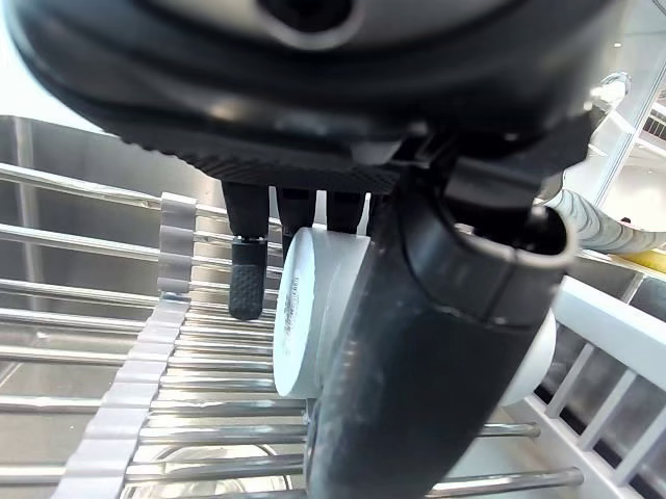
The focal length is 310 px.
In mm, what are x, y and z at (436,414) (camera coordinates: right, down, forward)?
(18, 32, 66)

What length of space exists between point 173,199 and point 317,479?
196 millimetres

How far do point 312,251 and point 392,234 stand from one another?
63 mm

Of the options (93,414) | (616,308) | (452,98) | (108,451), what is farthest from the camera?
(616,308)

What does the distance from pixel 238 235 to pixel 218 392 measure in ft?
0.224

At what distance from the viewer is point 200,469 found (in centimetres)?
10.0

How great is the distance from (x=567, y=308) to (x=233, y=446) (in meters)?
0.181

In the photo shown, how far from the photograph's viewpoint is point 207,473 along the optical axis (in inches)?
3.94

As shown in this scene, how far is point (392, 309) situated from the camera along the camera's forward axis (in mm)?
62

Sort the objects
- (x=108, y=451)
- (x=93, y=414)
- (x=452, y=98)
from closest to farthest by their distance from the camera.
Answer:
(x=452, y=98), (x=108, y=451), (x=93, y=414)

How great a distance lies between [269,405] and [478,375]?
0.332 ft

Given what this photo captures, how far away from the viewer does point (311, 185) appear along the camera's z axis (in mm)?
93

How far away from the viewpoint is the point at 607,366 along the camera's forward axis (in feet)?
0.505

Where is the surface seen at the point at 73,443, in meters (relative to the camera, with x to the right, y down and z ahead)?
(-0.110, 0.073, 0.126)

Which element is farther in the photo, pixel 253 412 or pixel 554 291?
pixel 253 412

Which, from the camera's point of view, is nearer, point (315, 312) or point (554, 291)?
point (554, 291)

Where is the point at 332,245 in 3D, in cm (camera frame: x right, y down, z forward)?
(-0.6, -0.6, 12.3)

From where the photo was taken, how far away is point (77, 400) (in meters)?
0.126

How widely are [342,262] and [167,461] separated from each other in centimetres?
8.6

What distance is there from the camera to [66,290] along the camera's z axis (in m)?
0.198

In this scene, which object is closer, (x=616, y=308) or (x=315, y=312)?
(x=315, y=312)

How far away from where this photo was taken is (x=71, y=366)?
0.157m

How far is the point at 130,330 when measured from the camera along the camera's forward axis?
0.202 metres
